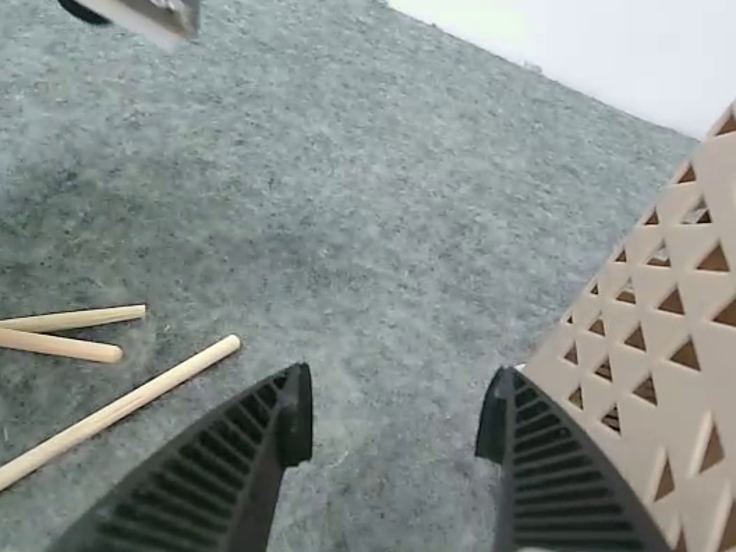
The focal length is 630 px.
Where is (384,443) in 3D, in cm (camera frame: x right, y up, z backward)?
(0.5, -5.1, -19.6)

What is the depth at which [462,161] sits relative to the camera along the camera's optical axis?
279 millimetres

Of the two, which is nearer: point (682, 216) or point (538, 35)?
point (682, 216)

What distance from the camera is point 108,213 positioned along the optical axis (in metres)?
0.219

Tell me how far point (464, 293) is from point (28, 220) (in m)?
0.156

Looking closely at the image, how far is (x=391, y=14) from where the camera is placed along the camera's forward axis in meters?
0.332

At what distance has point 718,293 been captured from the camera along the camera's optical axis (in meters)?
0.130

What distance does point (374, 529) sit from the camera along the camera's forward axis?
0.595 feet

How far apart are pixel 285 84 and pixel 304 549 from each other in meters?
0.192

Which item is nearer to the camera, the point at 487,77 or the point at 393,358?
the point at 393,358

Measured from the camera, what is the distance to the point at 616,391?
0.509 ft

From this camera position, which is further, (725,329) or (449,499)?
(449,499)

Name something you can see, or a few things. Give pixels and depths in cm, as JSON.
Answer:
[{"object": "loose chopsticks", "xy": [80, 430], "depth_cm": 17.7}, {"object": "basket", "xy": [694, 354], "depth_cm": 13.1}]

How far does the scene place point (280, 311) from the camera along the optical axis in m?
0.213

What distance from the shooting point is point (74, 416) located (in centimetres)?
18.1

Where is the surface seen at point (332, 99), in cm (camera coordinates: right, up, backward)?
(-1.6, 7.9, -28.1)

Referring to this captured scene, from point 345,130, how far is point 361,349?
0.106 m
